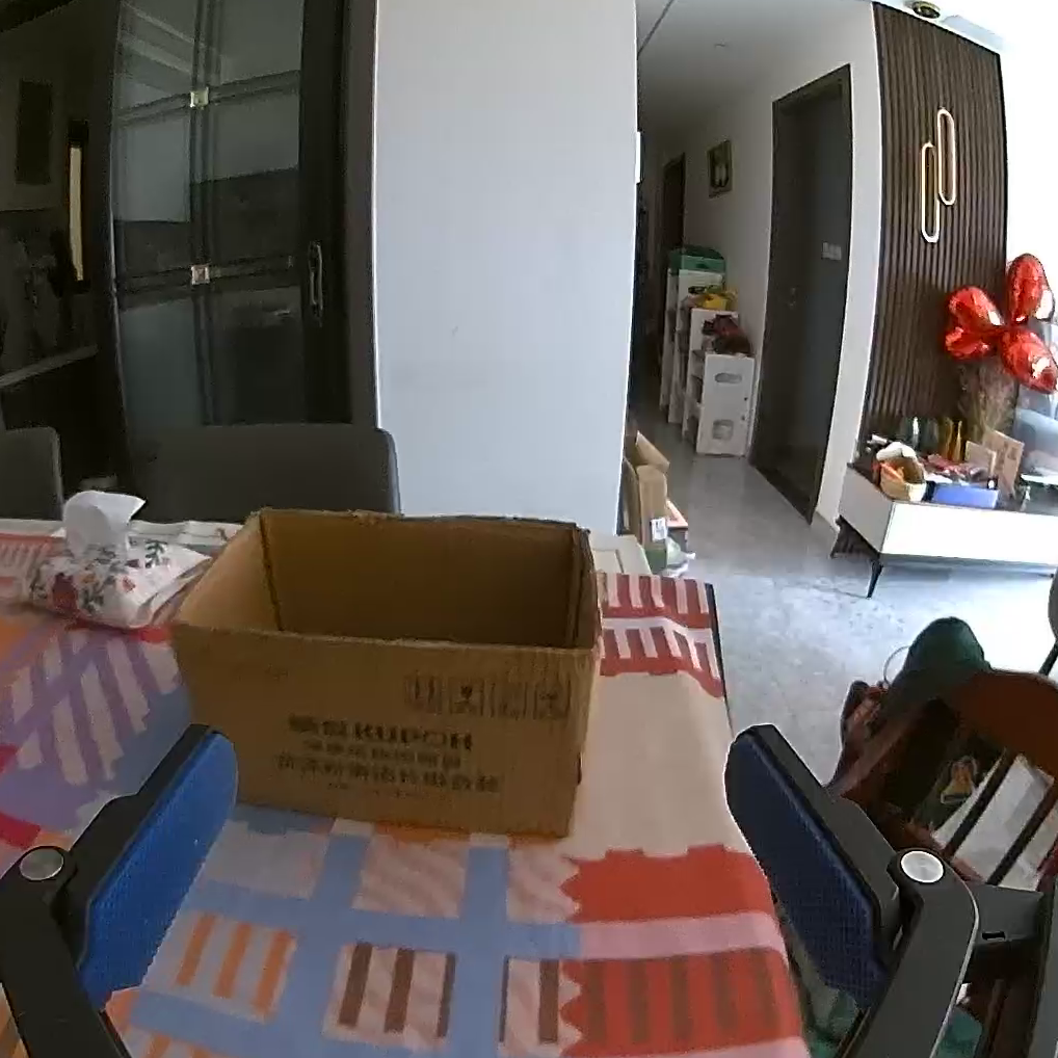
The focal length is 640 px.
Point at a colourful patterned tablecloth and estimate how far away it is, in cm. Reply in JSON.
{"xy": [431, 972], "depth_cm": 27.9}
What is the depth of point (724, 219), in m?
3.584
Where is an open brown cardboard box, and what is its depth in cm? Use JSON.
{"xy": [390, 660], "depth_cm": 30.5}
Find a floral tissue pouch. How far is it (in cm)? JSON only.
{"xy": [109, 572], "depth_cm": 55.3}
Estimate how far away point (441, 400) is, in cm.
147.8
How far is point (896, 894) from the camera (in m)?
0.060
